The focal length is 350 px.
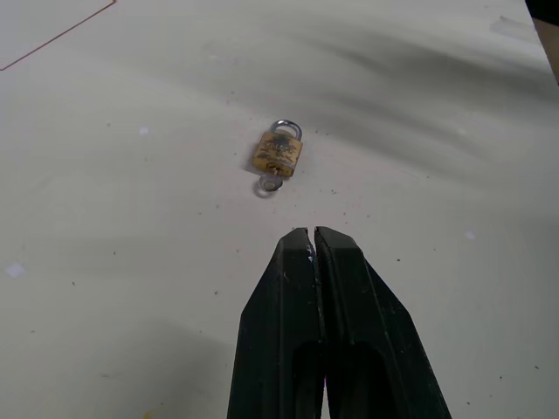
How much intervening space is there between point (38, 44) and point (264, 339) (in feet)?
0.746

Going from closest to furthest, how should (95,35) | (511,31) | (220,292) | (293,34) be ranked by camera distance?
1. (220,292)
2. (95,35)
3. (293,34)
4. (511,31)

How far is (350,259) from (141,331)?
8.2 cm

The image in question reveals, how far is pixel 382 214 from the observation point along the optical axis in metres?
0.169

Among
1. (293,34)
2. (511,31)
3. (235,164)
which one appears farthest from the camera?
(511,31)

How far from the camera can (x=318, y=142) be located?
7.54 inches

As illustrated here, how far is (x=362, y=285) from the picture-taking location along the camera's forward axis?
2.71 inches

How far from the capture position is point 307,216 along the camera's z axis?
16.1 centimetres

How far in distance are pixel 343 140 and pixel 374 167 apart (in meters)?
0.024

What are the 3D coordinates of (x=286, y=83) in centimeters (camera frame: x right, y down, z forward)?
(0.4, -8.2, 21.9)

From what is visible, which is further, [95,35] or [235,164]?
[95,35]

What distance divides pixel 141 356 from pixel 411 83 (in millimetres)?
241

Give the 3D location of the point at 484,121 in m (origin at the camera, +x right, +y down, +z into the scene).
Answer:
(0.140, -0.061, 0.233)

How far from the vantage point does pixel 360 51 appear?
26.4cm

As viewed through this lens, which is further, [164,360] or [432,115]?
[432,115]

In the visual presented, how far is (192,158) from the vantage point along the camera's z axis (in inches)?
6.63

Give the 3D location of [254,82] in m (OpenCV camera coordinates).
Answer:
(-0.016, -0.080, 0.213)

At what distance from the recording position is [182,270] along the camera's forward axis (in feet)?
0.437

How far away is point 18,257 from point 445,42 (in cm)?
34.5

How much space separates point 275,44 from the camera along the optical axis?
0.808 feet

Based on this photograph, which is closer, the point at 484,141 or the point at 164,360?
the point at 164,360

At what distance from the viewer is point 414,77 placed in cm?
25.4

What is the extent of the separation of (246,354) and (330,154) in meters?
0.143
